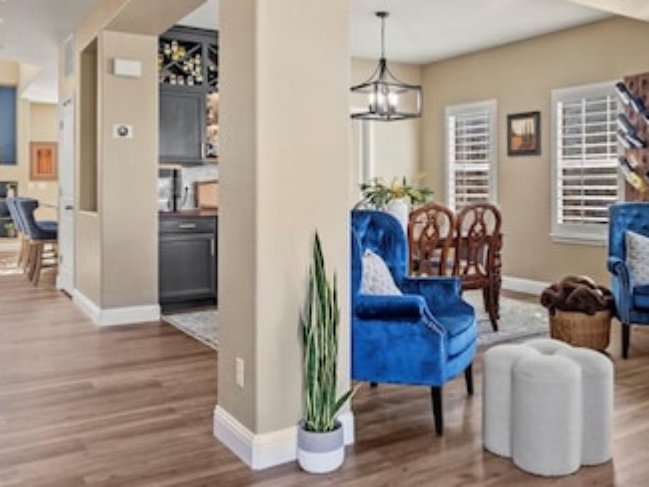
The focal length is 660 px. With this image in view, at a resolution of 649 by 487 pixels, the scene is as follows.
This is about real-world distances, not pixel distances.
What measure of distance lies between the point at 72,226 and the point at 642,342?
5.27 m

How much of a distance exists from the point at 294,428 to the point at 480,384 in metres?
1.39

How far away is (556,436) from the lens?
103 inches

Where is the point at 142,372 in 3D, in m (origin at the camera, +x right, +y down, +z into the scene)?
(-1.10, 0.78, 4.30)

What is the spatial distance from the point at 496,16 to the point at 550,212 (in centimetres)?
210

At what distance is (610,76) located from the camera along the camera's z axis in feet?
19.6

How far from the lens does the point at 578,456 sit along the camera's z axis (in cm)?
267

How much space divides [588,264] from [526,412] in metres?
4.07

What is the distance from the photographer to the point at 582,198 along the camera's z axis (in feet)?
21.0

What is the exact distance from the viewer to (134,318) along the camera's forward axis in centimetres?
583

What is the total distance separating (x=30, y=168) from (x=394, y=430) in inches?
466

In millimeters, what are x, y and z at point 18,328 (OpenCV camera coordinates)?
(-2420, 656, 5673)

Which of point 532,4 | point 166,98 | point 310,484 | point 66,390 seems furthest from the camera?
point 166,98

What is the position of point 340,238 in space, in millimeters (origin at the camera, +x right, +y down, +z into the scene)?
(79, -28, 3003)

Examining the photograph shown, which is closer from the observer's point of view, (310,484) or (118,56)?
(310,484)

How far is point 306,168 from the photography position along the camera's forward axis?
287 cm

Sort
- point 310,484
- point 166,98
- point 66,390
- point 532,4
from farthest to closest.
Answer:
point 166,98
point 532,4
point 66,390
point 310,484

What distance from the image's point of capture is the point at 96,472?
286 cm

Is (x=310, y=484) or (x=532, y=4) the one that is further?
(x=532, y=4)

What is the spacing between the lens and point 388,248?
12.1 feet

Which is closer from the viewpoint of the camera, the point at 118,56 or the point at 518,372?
the point at 518,372

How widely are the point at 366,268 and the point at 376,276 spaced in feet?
0.24

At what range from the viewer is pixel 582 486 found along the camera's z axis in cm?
254
